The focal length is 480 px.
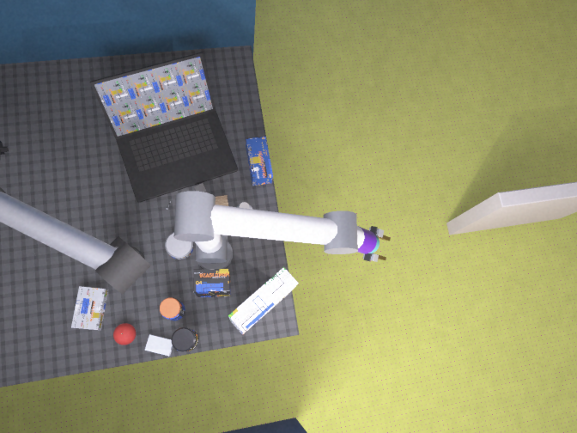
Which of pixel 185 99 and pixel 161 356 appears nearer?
pixel 161 356

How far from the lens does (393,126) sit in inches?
97.79

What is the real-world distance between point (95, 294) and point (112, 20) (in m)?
0.831

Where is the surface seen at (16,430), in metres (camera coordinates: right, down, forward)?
(-1.109, 0.875, 1.947)

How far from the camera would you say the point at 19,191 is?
150.4 centimetres

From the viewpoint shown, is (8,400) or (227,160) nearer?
(227,160)

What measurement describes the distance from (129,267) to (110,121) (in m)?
0.664

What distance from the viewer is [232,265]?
150.9 cm

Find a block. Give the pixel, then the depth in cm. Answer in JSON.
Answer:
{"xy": [159, 345], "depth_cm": 139.9}

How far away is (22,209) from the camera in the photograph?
3.574 feet

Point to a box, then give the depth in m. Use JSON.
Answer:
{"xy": [258, 161], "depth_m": 1.529}

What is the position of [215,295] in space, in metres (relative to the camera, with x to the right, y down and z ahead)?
(-0.219, 0.235, 1.423)

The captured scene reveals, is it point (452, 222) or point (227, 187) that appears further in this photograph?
point (452, 222)

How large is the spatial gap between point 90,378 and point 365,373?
1.197 m

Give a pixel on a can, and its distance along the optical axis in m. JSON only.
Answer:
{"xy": [185, 339], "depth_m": 1.319}

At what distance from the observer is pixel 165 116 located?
157.4 centimetres

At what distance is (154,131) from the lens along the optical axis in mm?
1587

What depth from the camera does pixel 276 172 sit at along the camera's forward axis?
2353 mm

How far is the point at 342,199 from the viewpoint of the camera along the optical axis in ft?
7.710

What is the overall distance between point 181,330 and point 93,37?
3.178ft
